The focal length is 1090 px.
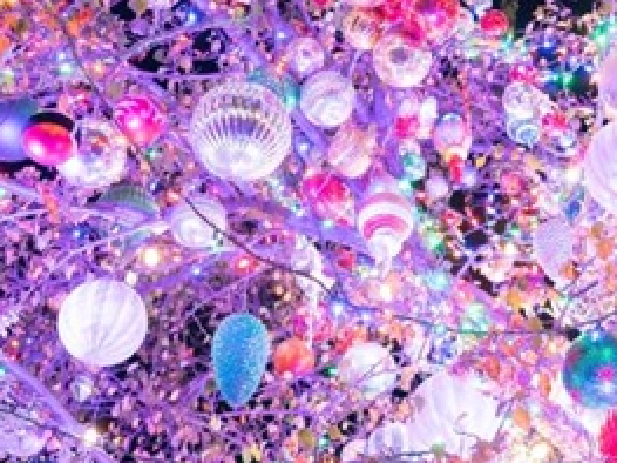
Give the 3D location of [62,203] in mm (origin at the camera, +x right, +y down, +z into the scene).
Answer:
(-1299, -152, 6222)

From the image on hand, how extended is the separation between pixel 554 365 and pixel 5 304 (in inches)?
196

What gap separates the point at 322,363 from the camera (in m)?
7.53

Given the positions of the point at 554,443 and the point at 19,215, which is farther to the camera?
the point at 19,215

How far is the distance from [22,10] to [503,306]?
3.42 metres

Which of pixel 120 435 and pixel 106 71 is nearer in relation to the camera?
pixel 106 71

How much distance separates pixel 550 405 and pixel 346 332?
2.06 meters

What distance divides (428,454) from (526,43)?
3.57 metres

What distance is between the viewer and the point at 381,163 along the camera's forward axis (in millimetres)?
5948

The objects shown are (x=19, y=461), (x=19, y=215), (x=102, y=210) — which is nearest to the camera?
(x=102, y=210)

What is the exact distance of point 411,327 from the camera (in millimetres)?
5795

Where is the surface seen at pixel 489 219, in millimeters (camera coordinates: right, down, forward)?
(1331, -85, 7877)

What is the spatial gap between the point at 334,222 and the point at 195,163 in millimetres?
1216

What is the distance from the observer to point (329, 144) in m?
5.61

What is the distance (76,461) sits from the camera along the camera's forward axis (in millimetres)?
8855

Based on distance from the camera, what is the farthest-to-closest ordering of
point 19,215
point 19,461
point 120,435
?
1. point 120,435
2. point 19,461
3. point 19,215

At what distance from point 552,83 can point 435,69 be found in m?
0.87

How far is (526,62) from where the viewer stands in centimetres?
694

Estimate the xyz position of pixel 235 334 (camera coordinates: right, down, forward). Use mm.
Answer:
(-299, 453, 4894)

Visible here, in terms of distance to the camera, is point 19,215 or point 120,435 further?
point 120,435

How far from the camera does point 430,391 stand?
16.6 feet

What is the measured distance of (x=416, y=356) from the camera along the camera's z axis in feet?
18.0

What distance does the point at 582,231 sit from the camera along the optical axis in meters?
5.13
